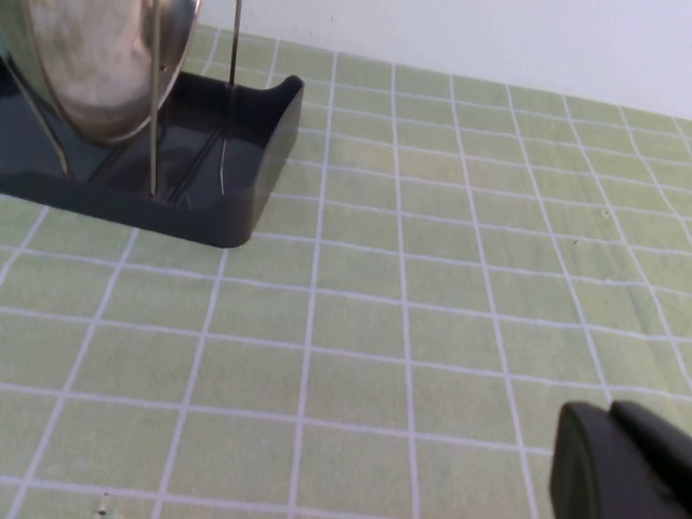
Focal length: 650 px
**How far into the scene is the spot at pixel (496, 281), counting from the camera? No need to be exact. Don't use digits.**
Thirty-seven centimetres.

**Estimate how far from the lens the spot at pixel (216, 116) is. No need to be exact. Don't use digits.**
Forty-four centimetres.

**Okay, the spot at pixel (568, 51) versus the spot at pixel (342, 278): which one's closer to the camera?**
The spot at pixel (342, 278).

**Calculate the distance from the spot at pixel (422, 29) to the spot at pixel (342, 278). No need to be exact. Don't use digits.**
Twenty-nine centimetres.

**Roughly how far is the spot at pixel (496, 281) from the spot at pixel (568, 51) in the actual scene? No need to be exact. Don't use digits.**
Twenty-seven centimetres.

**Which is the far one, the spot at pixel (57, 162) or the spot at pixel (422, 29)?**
The spot at pixel (422, 29).

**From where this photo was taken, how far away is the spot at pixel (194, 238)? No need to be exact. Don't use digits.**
Thirty-five centimetres.

